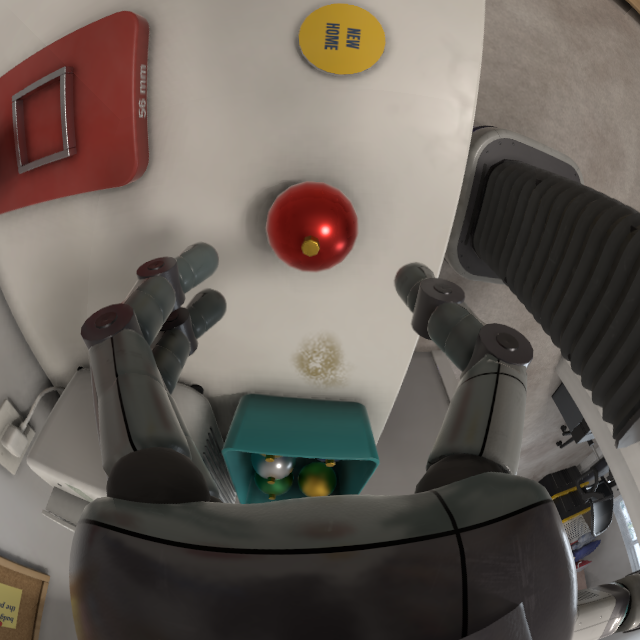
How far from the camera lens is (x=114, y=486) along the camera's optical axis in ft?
0.109

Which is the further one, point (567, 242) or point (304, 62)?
point (567, 242)

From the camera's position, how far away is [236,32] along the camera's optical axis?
0.123 meters

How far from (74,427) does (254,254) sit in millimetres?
278

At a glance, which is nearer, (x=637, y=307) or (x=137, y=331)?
(x=137, y=331)

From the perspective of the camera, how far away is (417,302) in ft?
0.359

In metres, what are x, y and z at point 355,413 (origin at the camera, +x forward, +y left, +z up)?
(0.313, -0.039, -0.103)

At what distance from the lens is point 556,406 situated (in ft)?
5.698

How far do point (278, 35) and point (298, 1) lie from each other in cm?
3.0

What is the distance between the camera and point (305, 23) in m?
0.119

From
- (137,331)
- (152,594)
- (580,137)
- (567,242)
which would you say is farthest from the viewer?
(580,137)

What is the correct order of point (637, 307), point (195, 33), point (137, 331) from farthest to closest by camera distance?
point (637, 307)
point (195, 33)
point (137, 331)

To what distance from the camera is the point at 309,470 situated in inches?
15.55

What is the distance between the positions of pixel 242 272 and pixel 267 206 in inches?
2.36

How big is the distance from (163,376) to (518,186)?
2.383ft

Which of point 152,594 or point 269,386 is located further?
point 269,386

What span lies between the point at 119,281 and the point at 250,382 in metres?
0.175

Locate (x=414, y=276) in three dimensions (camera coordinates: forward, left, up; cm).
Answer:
(11.6, -3.9, 1.8)

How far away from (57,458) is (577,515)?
15.310ft

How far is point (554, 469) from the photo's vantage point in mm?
2709

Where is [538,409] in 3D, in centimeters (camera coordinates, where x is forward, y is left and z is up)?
(173.2, -164.0, -67.2)

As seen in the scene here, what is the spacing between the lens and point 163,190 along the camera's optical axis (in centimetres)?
19.0

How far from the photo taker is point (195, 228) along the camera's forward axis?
211 millimetres
